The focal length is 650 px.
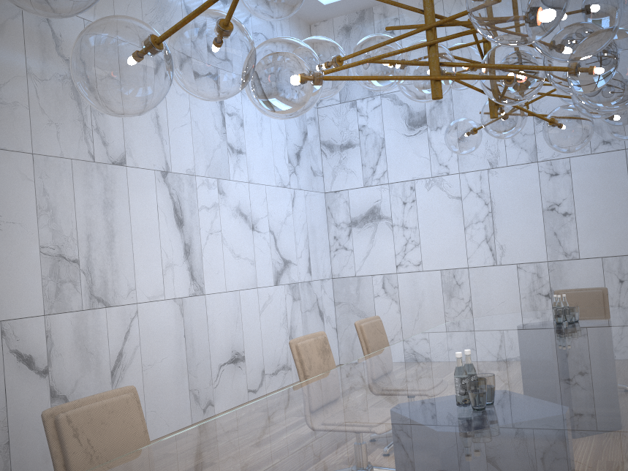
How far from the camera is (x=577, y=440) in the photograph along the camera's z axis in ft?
6.49

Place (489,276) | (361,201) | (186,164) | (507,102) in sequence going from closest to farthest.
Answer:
(507,102)
(186,164)
(489,276)
(361,201)

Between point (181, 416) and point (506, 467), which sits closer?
point (506, 467)

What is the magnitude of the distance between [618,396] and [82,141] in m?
4.57

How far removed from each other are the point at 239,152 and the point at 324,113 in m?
2.29

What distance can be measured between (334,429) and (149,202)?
4.24 m

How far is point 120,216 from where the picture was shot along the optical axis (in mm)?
5810

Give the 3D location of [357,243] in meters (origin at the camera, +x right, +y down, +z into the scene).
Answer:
(0.61, 0.11, 9.23)

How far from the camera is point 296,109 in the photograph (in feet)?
7.37

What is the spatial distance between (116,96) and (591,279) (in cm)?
721

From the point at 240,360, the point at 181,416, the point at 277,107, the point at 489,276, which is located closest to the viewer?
the point at 277,107

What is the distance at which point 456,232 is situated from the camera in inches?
337

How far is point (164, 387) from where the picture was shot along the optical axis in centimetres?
608

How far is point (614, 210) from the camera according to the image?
7671 mm

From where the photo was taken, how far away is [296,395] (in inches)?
122

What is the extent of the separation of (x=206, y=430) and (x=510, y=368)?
5.29ft

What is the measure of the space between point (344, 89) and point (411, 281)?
2903mm

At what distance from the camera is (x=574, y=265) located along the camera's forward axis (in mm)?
7871

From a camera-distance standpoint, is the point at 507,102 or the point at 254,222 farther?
the point at 254,222

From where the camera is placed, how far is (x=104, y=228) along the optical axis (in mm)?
5618

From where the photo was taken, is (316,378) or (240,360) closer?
(316,378)

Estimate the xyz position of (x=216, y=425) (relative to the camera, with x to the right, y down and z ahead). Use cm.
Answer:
(-40, 77, 262)

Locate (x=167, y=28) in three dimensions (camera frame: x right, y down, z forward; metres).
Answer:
(-1.49, -2.11, 6.66)
